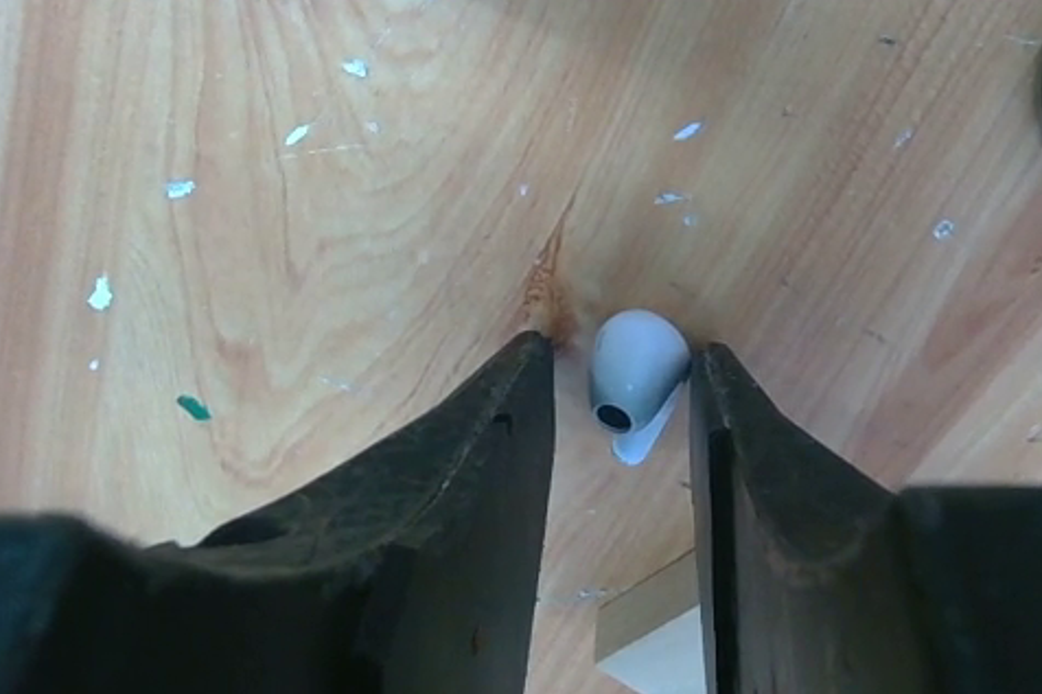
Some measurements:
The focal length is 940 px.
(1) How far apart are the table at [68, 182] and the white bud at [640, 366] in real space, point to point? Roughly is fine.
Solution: roughly 88 mm
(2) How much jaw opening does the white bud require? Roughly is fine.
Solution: roughly 14 mm
